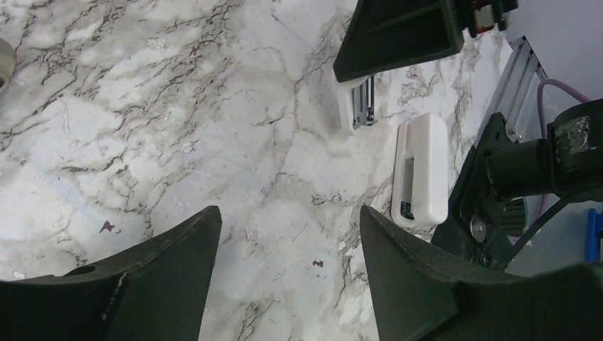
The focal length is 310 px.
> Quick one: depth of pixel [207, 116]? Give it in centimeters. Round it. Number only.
20
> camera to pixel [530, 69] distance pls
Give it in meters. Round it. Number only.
0.54
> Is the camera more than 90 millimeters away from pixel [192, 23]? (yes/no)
yes
